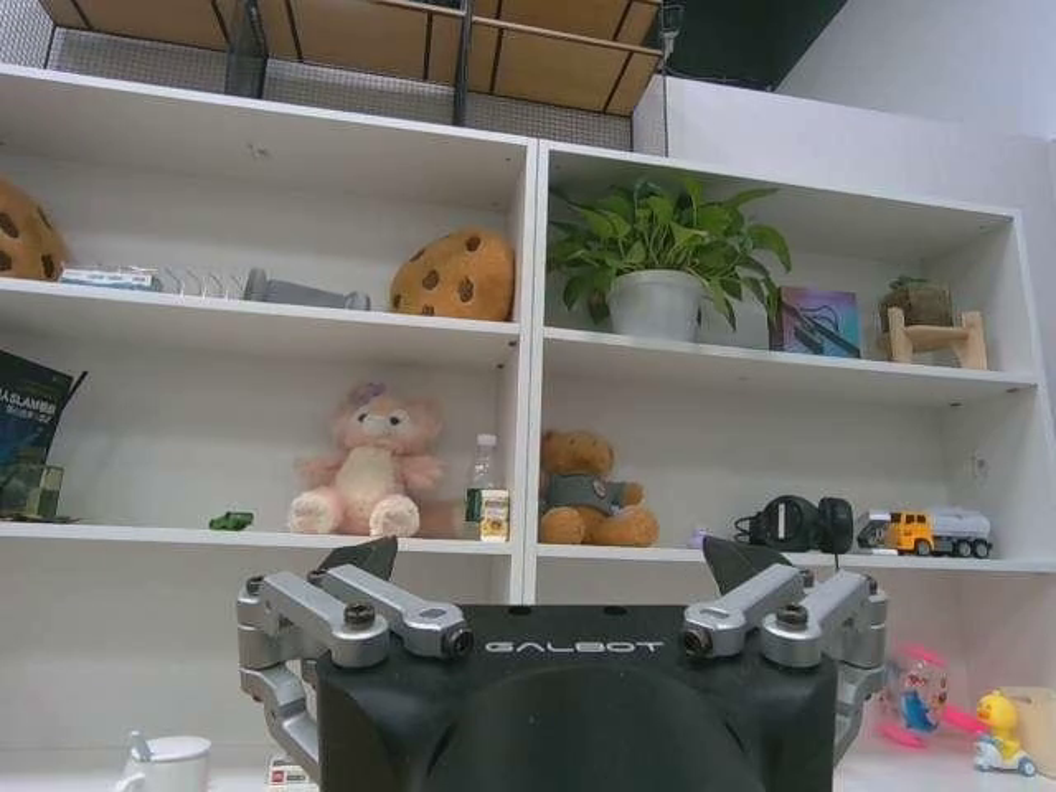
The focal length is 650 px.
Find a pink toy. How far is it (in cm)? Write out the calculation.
Location: (360, 485)
Edges: (328, 456), (438, 479)
Span in the image = √((438 - 328)² + (479 - 456)²) = 112 px
True span ≈ 19.3 cm
Distance from the camera = focal length × true span / span in the image = 650 × 19.3 / 112 = 112.0 cm
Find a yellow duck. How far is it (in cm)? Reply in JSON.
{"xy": [995, 710], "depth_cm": 107.9}
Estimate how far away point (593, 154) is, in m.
1.142
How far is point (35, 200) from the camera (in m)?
1.179
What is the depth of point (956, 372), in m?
1.179
